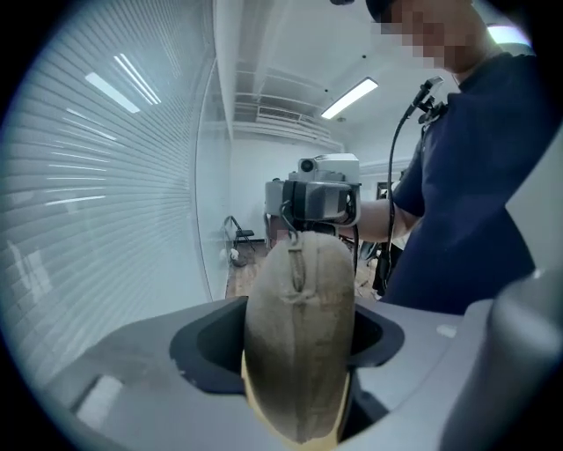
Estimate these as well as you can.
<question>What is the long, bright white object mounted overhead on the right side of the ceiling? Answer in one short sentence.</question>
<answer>It is a ceiling light.</answer>
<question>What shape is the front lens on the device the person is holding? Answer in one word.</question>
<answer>Round</answer>
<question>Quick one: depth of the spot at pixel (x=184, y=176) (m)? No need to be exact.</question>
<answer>0.6</answer>
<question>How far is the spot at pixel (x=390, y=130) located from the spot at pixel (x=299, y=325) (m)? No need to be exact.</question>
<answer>3.8</answer>
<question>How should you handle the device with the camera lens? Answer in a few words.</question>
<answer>Gently, without touching the lens.</answer>
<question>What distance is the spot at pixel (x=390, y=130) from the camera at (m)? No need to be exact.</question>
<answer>2.1</answer>
